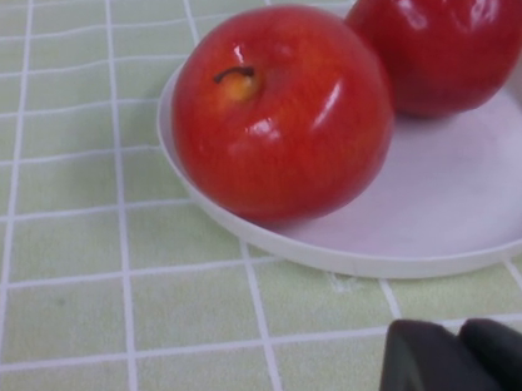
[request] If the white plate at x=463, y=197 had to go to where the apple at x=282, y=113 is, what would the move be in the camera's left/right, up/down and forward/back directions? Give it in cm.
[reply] 8.4 cm to the left; 2.8 cm up; 5.4 cm back
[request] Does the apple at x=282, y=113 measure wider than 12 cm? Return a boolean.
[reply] False
